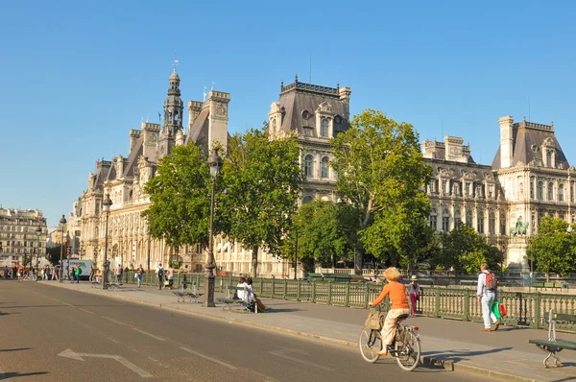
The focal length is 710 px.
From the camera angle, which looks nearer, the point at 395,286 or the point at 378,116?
the point at 395,286

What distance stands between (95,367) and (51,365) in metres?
0.79

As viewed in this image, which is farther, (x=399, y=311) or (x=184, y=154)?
(x=184, y=154)

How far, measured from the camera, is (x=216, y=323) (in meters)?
22.3

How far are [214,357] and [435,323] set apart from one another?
11231 mm

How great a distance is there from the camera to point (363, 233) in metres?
57.2

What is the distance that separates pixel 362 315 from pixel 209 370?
14.5 m

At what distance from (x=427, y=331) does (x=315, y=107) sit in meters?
58.2

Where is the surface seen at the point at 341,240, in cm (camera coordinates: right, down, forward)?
(440, 409, 5878)

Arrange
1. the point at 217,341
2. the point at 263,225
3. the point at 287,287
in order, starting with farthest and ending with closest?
the point at 263,225 > the point at 287,287 > the point at 217,341

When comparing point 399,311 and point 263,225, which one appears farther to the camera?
point 263,225

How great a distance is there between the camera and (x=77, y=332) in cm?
1772

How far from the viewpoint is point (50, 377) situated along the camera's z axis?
1102cm

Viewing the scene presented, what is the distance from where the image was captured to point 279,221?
5753 cm

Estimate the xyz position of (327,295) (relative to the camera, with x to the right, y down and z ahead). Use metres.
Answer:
(1.80, 4.71, 32.16)

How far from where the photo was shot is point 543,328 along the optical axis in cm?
2127

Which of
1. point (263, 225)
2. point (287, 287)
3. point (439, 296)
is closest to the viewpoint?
point (439, 296)

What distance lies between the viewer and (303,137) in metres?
74.1

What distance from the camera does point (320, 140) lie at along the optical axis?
75.1 m

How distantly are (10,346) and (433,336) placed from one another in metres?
10.4

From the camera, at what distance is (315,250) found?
202 ft

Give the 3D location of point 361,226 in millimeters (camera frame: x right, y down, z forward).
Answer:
(6070, 2976, 58781)

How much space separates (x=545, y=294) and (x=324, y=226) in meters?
39.7
